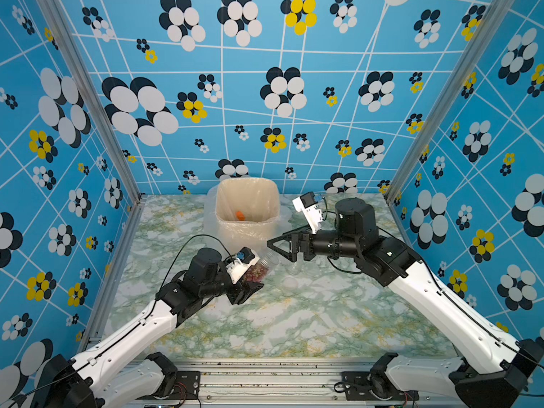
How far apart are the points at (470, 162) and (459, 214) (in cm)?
16.5
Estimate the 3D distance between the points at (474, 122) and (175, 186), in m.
1.12
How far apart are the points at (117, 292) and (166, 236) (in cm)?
27.2
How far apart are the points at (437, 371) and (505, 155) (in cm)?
60.4
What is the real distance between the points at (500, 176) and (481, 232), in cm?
16.9
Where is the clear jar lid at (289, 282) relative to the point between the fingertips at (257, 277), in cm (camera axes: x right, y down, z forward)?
12.5, 6.4, 20.6
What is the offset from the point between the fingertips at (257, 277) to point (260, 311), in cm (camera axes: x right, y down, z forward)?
1.6, 14.5, 14.2
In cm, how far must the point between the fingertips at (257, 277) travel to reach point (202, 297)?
20.5
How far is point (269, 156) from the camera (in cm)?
111.0
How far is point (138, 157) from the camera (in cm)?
110.5
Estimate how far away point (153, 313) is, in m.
0.52
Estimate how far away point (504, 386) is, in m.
0.37
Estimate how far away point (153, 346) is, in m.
0.82
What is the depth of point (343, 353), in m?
0.81
